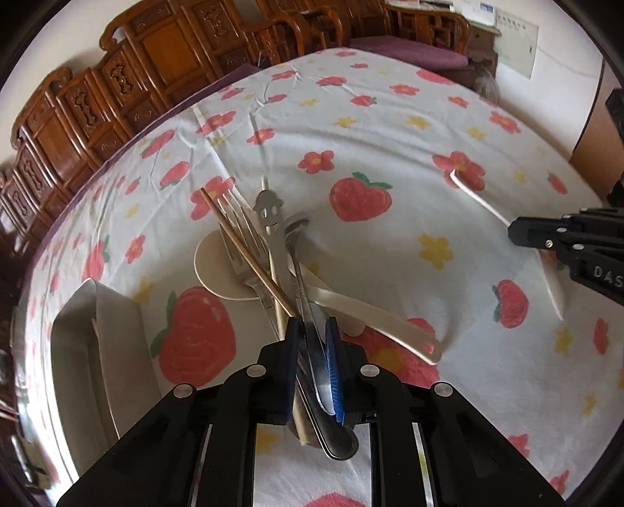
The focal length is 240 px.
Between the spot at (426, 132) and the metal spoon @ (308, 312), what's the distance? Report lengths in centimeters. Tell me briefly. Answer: About 22.4 cm.
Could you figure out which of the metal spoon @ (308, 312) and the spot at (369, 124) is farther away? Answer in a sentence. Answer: The spot at (369, 124) is the more distant one.
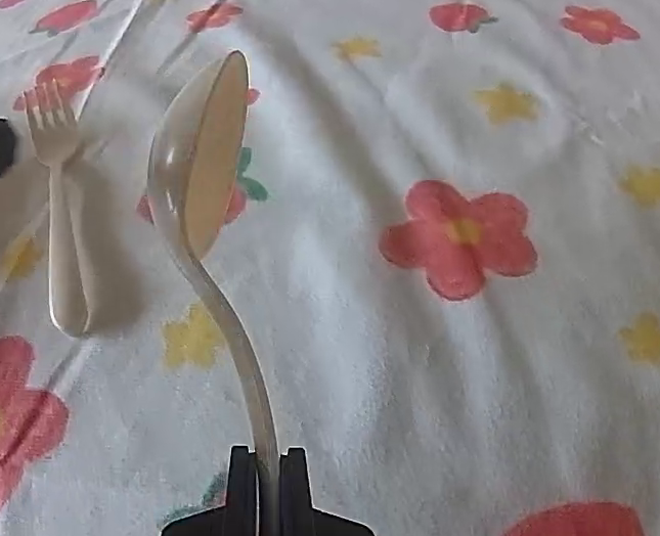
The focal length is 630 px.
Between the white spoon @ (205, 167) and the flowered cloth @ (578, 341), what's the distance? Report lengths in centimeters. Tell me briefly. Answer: About 12.6 cm.
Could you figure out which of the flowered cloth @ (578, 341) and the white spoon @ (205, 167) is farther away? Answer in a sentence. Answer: The flowered cloth is the more distant one.
